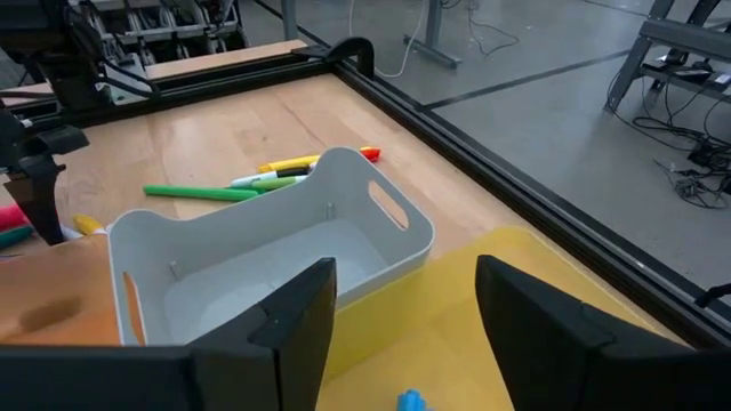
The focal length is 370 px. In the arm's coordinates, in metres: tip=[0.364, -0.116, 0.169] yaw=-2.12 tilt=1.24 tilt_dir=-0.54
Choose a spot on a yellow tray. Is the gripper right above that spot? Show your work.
Yellow tray: pixel (409, 340)
Where the gripper would land: below the image
Gap right in the image ≈ 0.016 m
Gap up in the image ≈ 0.077 m
Image right, in the arm's axes = (cos(yaw), sin(yaw)) = (cos(-2.12), sin(-2.12)) = (-0.522, -0.853)
Image up, in the arm's axes = (-sin(yaw), cos(yaw)) = (0.853, -0.522)
Move = gap right × image right + gap up × image up = 0.016 × (-0.522, -0.853) + 0.077 × (0.853, -0.522) = (0.057, -0.054) m
Goal = tip + move = (0.364, -0.116) + (0.057, -0.054) = (0.421, -0.170) m
Length of the move = √(0.057² + (-0.054)²) = 0.079 m
Lined up (within 0.02 m)? 0.079 ≥ 0.02, so no
